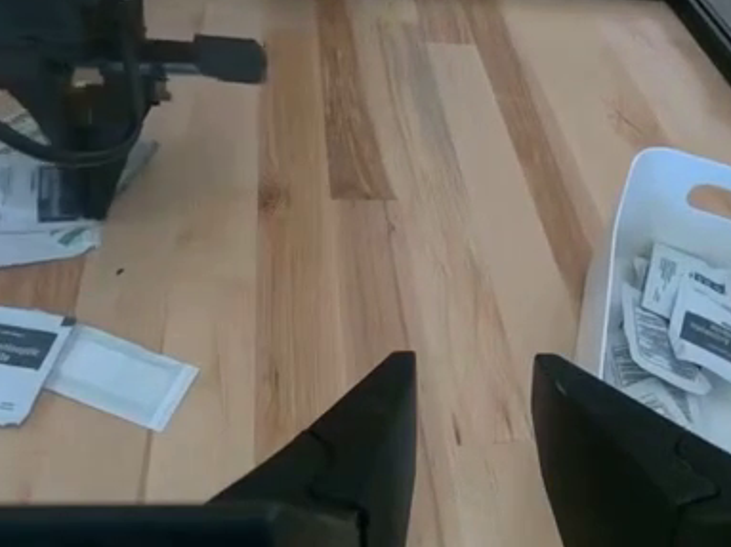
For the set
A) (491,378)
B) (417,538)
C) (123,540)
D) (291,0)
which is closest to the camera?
(123,540)

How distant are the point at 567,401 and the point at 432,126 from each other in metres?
0.37

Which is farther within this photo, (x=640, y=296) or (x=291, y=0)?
(x=291, y=0)

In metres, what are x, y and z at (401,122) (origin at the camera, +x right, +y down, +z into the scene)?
(0.026, -0.105, 0.431)

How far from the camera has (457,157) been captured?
0.41 metres

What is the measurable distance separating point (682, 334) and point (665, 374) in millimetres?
26

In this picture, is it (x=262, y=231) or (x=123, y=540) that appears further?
(x=262, y=231)

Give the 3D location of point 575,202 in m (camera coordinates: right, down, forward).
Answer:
(0.139, -0.047, 0.398)

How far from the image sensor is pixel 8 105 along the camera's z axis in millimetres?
402

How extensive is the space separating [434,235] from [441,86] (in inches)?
6.03

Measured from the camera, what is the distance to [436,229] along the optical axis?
0.37m

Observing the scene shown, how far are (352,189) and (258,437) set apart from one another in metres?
0.17

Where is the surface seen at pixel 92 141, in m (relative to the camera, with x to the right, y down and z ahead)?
(-0.133, -0.065, 0.316)

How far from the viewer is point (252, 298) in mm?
329

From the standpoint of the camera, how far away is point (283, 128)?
41.5 centimetres

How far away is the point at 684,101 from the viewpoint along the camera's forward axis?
1.590ft

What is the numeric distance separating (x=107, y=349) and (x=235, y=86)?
0.22 m

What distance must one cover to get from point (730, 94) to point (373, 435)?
556mm

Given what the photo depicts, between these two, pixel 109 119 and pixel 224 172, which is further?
pixel 224 172

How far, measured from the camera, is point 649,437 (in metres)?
0.07

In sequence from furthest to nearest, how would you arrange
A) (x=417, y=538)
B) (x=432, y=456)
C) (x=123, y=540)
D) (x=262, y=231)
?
(x=262, y=231) → (x=432, y=456) → (x=417, y=538) → (x=123, y=540)

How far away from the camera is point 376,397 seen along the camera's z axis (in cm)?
8.6

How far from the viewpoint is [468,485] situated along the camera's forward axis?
0.28m
